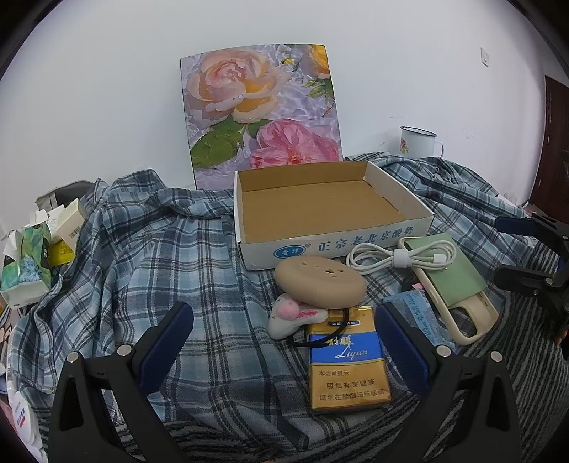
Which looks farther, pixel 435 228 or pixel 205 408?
pixel 435 228

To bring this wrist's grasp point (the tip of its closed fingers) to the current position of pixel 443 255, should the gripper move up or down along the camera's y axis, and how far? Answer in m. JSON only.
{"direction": "up", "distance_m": 0.020}

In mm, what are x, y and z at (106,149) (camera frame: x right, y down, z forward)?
(-405, -206, 340)

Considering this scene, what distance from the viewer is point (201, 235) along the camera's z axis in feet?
0.934

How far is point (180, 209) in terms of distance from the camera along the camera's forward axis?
0.304 metres

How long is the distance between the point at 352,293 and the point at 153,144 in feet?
1.573

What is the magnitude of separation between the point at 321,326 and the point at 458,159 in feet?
3.227

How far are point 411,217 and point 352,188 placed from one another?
123mm

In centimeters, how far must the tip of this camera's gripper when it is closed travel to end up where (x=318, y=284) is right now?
3.7

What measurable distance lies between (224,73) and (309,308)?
0.422m

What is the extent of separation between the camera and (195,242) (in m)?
0.274

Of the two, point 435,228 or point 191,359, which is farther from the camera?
point 435,228

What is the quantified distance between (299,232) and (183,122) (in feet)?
1.155

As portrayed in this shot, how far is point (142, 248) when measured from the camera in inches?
10.01

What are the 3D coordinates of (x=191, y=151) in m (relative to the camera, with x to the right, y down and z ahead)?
(-0.174, -0.165, 0.359)

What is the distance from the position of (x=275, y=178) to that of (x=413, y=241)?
23.7cm

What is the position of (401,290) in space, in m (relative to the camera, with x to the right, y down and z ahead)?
(0.117, 0.050, 0.191)

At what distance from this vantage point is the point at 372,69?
42.1 centimetres

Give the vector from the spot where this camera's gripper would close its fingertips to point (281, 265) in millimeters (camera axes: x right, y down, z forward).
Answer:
(-2, -14, 49)

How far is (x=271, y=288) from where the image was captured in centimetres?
21.2

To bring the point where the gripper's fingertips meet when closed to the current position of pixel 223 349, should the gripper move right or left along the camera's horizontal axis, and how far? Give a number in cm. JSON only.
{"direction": "left", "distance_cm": 5.1}

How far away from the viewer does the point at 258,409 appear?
0.118 m

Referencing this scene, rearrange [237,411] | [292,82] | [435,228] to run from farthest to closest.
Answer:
[292,82]
[435,228]
[237,411]

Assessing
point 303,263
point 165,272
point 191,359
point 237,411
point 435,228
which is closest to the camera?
point 237,411

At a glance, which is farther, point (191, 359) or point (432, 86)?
point (432, 86)

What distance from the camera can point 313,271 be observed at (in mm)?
182

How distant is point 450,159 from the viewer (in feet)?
2.174
